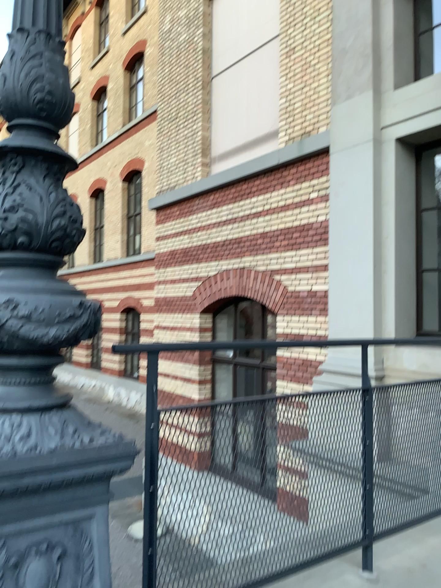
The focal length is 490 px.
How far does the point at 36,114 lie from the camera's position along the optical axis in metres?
1.32

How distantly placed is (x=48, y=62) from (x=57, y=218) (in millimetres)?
445

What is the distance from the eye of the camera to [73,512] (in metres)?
1.23

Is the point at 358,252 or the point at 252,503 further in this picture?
the point at 358,252

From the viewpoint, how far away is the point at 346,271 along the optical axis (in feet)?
15.7

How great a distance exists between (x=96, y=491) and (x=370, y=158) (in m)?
4.27

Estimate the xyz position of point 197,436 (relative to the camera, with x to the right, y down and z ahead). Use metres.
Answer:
(-0.07, 0.51, 1.66)

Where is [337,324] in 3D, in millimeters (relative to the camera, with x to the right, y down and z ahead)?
(1164, 358, 4812)

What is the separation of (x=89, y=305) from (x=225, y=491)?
2.78 ft

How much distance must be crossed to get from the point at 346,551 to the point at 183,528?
3.05 ft

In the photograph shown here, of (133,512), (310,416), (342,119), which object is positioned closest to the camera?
(133,512)

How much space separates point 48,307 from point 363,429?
1537 mm

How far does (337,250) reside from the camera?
15.9 ft

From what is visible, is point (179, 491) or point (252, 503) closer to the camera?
point (179, 491)

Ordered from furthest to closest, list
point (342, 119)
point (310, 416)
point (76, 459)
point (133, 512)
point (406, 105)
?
point (342, 119), point (406, 105), point (310, 416), point (133, 512), point (76, 459)

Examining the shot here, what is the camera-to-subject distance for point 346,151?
15.8 feet

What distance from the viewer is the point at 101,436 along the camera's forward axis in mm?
1284

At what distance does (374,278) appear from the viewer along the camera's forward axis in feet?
15.1

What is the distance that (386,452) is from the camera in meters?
2.31

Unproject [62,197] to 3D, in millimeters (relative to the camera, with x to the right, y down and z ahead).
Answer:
(-429, -245, 1329)

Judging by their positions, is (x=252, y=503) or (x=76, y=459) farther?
(x=252, y=503)

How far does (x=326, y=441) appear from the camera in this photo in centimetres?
204

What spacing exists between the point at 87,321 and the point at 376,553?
1879 mm
